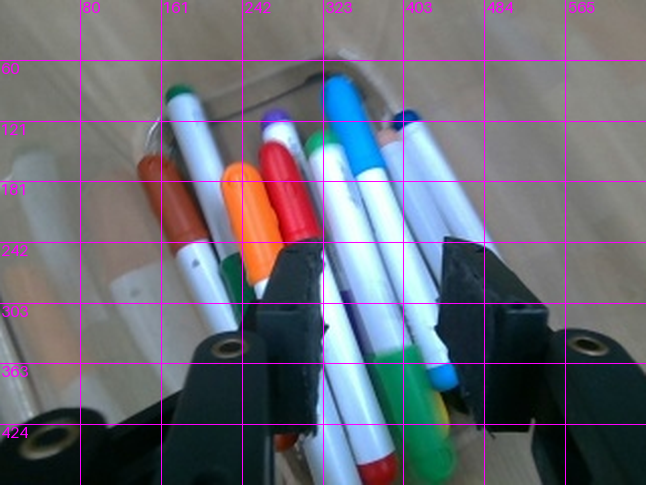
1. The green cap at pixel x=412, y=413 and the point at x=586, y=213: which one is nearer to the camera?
green cap at pixel x=412, y=413
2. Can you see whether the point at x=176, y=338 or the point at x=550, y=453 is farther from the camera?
point at x=176, y=338
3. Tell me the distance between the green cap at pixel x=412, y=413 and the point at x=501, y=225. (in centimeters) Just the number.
10.5
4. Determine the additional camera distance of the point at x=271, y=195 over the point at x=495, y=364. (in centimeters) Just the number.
10.3
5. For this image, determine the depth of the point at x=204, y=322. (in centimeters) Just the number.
18.0
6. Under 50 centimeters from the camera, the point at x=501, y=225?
yes
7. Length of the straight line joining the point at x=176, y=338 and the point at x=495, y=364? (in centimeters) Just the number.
15.2
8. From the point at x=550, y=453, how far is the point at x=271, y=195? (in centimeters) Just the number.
13.3
